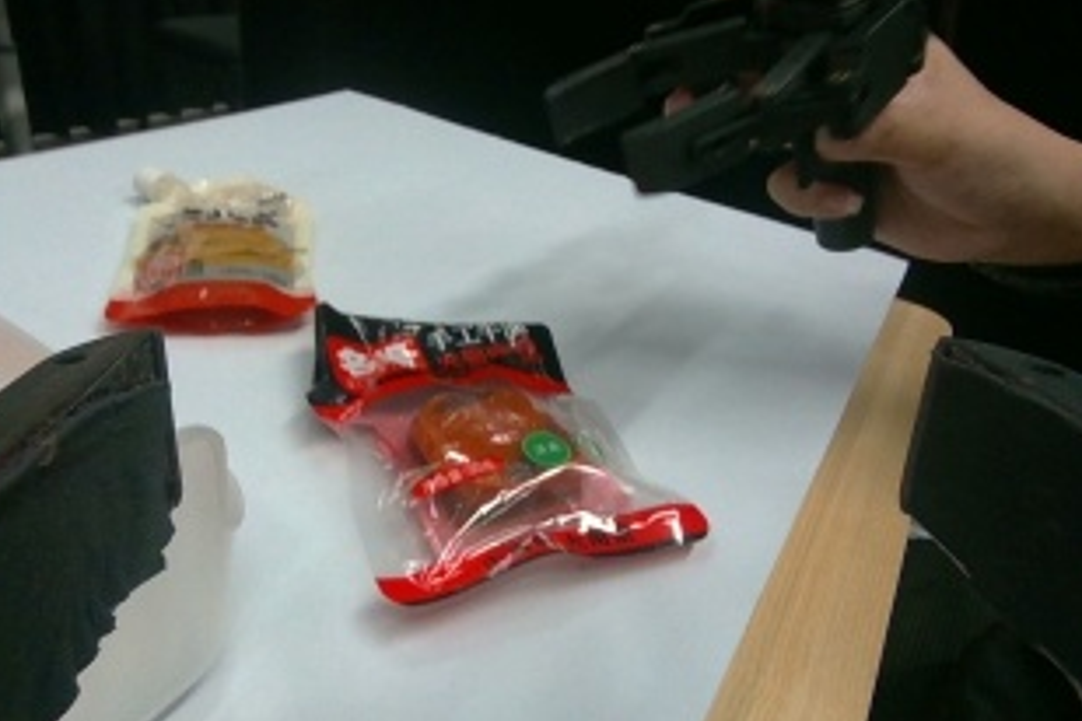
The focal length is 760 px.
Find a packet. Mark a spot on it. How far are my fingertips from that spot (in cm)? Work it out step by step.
Where the fingertips would meet: at (534, 387), depth ≈ 11.4 cm
Packet: at (215, 271), depth ≈ 34.9 cm
Forward = object depth - fingertip depth = 34.9 - 11.4 = 23.5 cm
Right of the fingertips ≈ -12.6 cm
Down from the fingertips ≈ -3.8 cm
Distance = √(forward² + right² + down²) = √(23.5² + (-12.6)² + (-3.8)²) = 26.9 cm
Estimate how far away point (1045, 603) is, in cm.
7.2
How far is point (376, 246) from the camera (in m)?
0.442
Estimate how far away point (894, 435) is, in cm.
37.4
